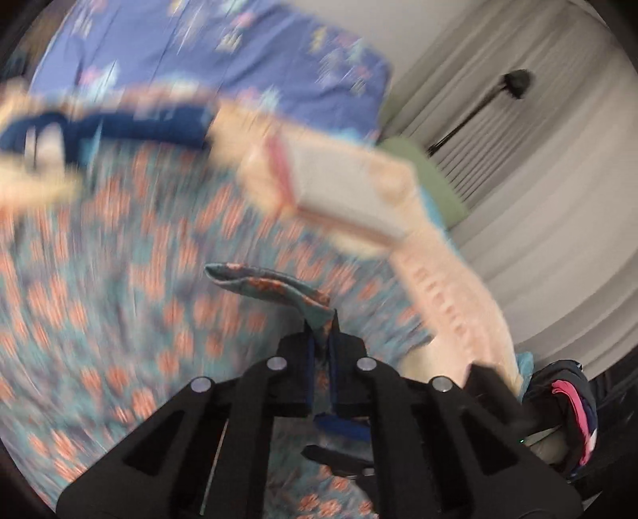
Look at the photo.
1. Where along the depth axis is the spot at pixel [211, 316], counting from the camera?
194 mm
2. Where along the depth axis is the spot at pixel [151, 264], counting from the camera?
182 mm
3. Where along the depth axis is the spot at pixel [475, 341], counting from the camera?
369 mm
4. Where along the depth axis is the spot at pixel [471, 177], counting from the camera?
994 mm
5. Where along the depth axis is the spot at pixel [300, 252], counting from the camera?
288 mm
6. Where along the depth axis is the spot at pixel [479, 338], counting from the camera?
384 mm
